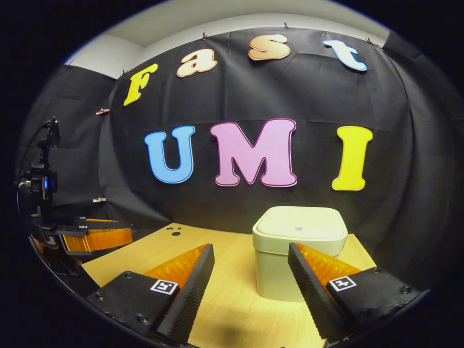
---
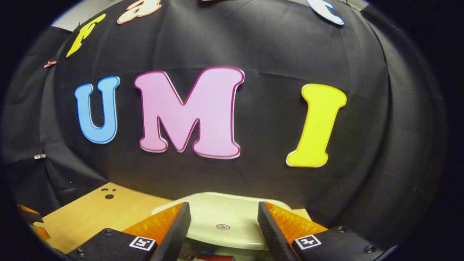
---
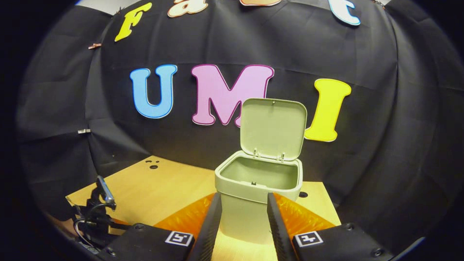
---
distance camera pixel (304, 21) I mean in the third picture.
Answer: 44.2 cm
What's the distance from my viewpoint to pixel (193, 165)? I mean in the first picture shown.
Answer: 71.6 cm
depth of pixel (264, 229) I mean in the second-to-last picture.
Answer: 10.2 cm
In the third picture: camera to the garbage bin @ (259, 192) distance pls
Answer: 28.2 cm
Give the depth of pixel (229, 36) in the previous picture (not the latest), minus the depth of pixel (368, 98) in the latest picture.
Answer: -8.9 cm
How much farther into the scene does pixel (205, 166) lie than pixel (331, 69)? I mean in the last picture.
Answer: 37.1 cm
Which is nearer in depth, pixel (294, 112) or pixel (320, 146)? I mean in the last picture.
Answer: Pixel (294, 112)
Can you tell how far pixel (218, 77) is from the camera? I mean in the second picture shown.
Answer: 40.3 cm
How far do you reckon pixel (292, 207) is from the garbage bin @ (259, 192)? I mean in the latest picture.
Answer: 18.5 cm
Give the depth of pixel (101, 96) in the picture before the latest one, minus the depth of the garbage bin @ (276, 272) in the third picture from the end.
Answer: 13.1 cm
